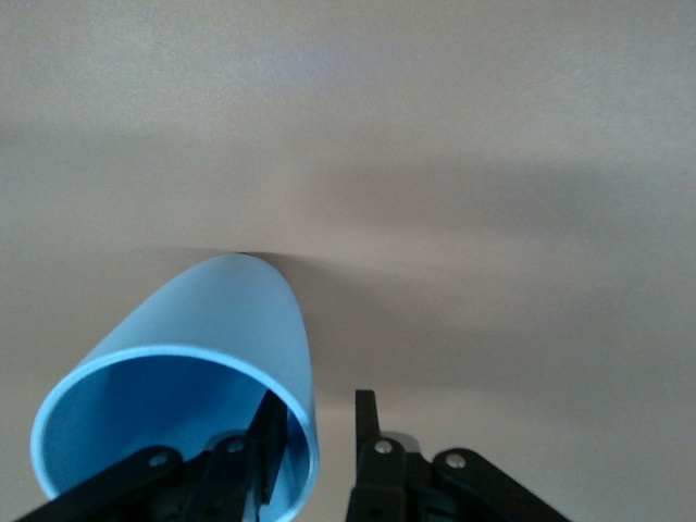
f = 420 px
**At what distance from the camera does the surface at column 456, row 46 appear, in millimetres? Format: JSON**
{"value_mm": 178}

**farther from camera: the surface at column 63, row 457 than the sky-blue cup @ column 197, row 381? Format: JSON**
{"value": false}

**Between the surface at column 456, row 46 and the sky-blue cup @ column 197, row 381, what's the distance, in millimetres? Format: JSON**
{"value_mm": 186}

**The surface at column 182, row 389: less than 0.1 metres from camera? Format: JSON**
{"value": false}

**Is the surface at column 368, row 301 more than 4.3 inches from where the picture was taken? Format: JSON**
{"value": true}

